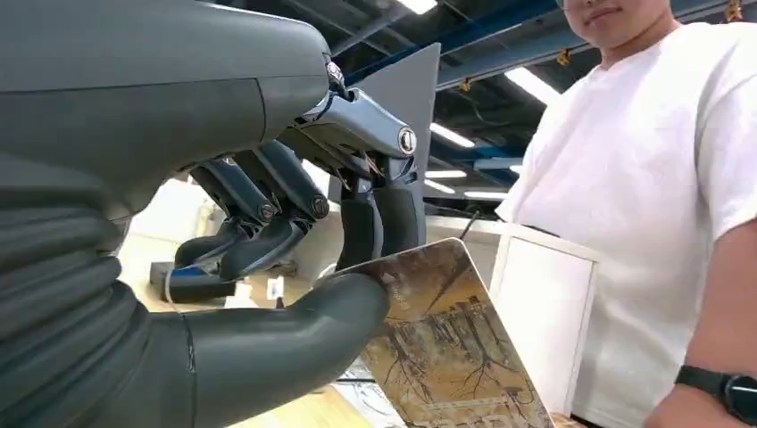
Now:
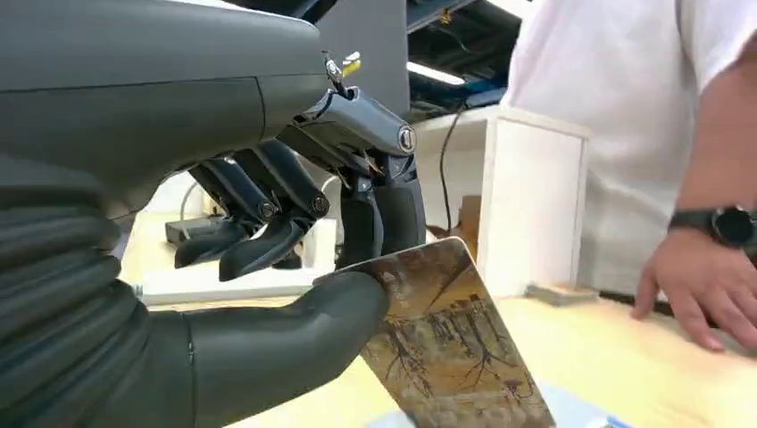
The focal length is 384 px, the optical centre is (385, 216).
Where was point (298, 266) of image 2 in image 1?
hidden
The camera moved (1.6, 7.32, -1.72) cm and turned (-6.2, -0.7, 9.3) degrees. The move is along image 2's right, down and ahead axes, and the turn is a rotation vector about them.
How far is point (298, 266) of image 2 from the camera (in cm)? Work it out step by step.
In image 1: hidden, so can't triangulate
Estimated depth: about 46.5 cm
